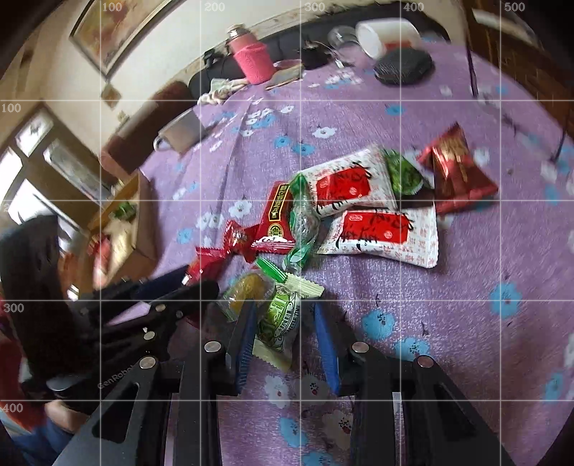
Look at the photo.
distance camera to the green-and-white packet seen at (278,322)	0.114 m
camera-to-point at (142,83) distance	1.366 m
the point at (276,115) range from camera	0.275 m
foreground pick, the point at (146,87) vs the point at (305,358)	the point at (305,358)
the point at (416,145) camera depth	0.154 m
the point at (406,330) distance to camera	0.099 m
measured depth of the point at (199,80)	1.234 m
